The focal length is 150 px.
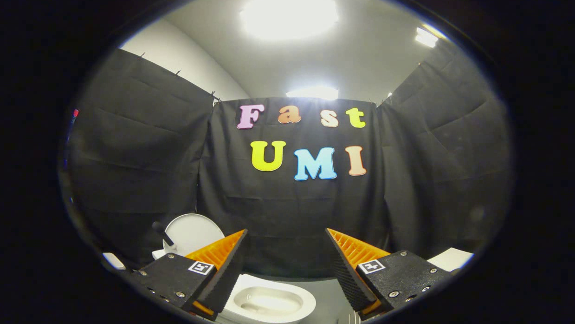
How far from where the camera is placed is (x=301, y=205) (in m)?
1.122

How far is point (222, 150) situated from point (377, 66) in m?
2.498

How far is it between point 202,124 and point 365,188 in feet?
5.257

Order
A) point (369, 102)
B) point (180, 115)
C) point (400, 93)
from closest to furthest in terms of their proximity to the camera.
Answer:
point (400, 93) → point (180, 115) → point (369, 102)

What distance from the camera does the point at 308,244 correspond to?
1037 mm

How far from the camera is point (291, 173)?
1196 millimetres

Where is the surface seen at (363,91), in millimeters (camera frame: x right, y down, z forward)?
(1374, -1478, 2165)

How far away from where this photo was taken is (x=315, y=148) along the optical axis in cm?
121.8

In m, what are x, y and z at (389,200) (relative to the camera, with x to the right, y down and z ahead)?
(0.716, 0.307, 0.843)

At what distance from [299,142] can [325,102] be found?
1.798 ft

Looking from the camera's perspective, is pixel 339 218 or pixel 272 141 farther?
pixel 272 141

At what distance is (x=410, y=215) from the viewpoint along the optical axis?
0.623 metres

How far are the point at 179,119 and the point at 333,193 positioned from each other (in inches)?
57.63

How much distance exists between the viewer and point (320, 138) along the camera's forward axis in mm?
1234

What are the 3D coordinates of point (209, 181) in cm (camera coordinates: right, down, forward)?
(-67.8, 19.2, 116.6)

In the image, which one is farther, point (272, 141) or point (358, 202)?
point (272, 141)

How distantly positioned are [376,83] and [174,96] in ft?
9.314

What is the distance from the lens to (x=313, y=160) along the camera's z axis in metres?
1.193

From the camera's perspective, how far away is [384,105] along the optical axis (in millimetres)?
1056

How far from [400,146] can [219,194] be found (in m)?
1.510

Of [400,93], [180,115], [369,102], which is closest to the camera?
[400,93]

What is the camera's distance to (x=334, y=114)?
4.190 ft
